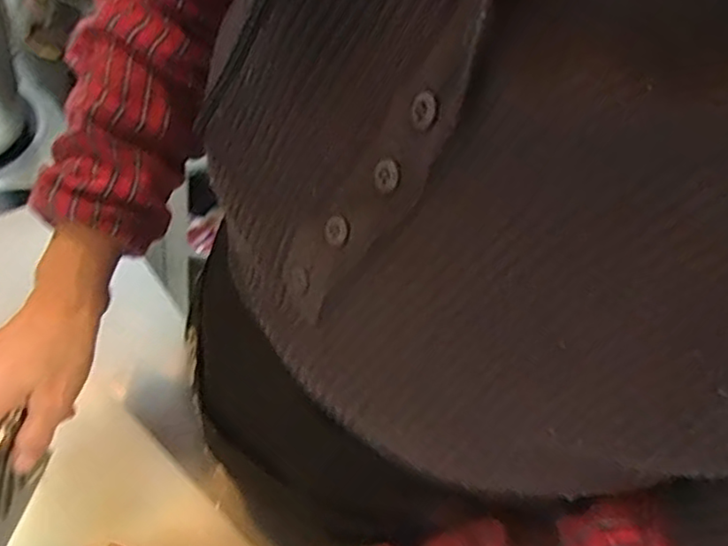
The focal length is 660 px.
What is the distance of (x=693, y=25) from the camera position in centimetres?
16.5

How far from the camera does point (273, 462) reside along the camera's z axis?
15.46 inches

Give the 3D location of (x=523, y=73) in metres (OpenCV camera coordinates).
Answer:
(0.038, -0.049, 0.185)

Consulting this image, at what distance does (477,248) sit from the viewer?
21.4 cm

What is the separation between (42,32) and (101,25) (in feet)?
3.427

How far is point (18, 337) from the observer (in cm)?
38.6

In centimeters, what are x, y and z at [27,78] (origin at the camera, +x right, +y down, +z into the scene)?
(-62.6, -35.7, 116.8)

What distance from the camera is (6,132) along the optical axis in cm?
113.1

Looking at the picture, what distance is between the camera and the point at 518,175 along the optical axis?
0.196m

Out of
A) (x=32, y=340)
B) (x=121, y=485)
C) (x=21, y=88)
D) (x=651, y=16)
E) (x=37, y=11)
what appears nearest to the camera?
(x=651, y=16)

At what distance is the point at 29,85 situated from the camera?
1174mm

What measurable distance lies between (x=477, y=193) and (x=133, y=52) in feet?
0.896

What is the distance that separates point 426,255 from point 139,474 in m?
0.357

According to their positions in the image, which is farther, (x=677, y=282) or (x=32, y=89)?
(x=32, y=89)

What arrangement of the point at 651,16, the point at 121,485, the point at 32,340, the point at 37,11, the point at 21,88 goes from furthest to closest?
the point at 37,11
the point at 21,88
the point at 121,485
the point at 32,340
the point at 651,16

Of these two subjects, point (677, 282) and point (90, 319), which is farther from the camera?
point (90, 319)

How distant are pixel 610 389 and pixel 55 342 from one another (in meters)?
0.322

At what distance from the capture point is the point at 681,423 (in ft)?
0.615

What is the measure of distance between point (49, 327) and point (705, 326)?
349 millimetres

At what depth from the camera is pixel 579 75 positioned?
0.590ft

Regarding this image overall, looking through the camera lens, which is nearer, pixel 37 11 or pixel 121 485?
pixel 121 485

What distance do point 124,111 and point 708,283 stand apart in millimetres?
327

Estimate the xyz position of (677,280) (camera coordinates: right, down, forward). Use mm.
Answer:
(74, 4, 180)
